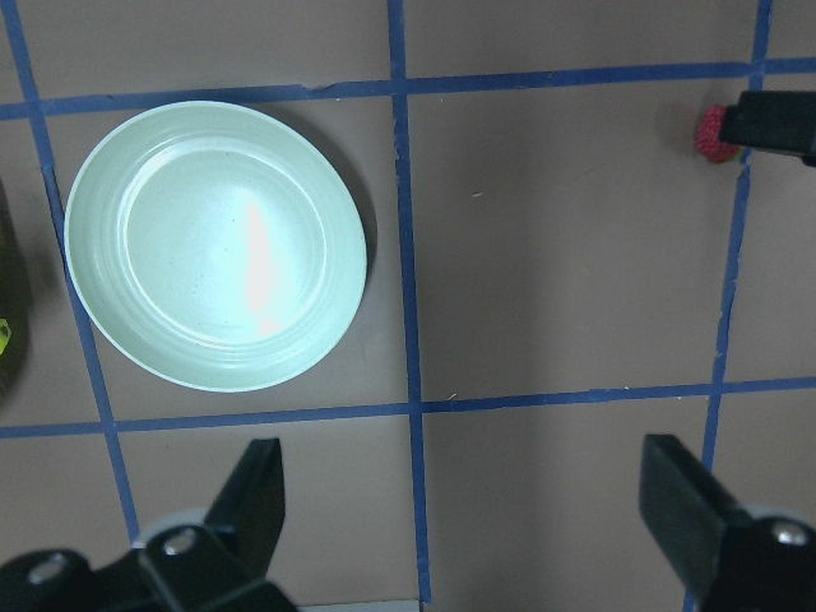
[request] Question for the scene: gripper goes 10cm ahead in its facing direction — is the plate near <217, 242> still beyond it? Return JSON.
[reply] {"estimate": true}
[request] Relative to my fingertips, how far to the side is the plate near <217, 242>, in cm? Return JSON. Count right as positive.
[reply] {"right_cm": -15.8}
